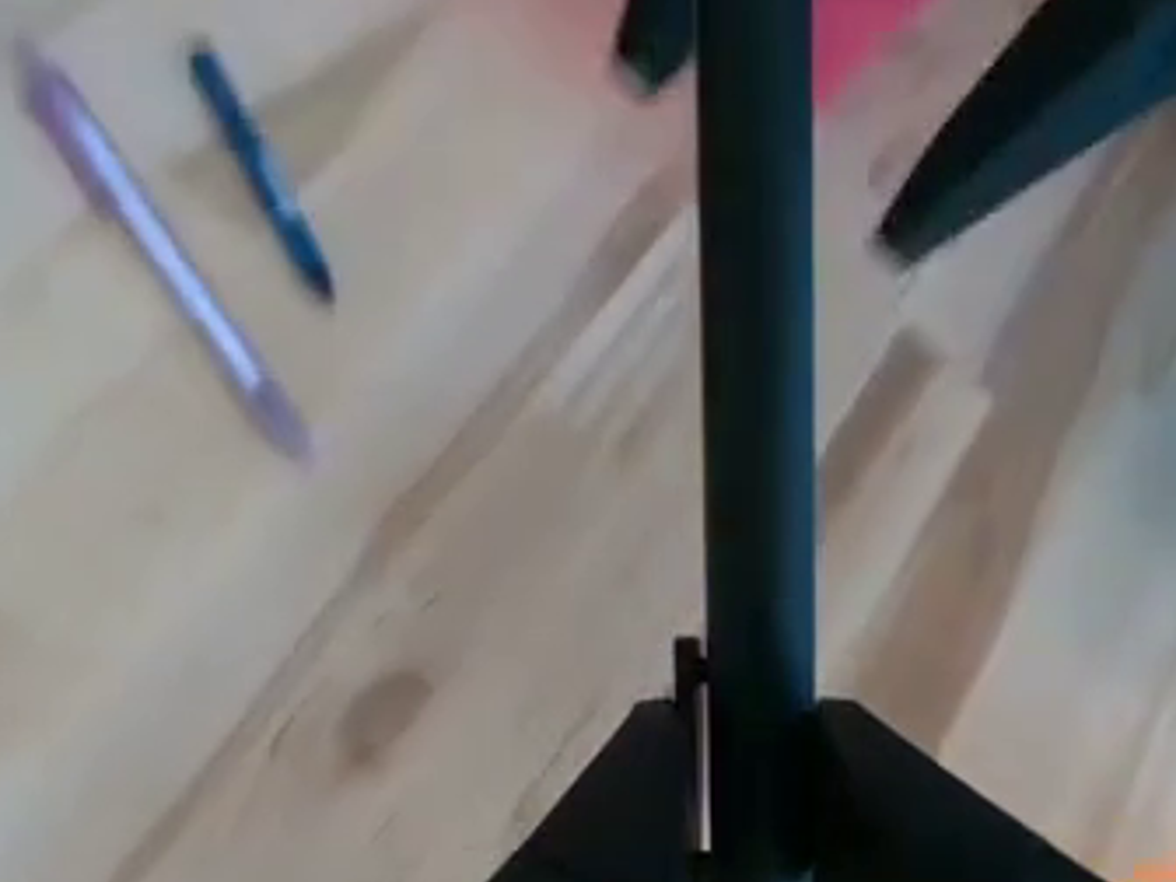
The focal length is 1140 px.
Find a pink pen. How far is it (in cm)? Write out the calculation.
Position in the image: (57, 106)
Edge pixels: (18, 50), (299, 456)
Apparent span = √((299 - 18)² + (456 - 50)²) = 494 px
Real span ≈ 14.4 cm
Depth = focal length · real span / apparent span = 1140 · 14.4 / 494 = 33.2 cm
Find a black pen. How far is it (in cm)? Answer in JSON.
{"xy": [204, 68], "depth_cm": 34.4}
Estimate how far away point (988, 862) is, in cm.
7.3
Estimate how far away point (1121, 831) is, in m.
0.395
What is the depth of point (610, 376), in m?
0.368
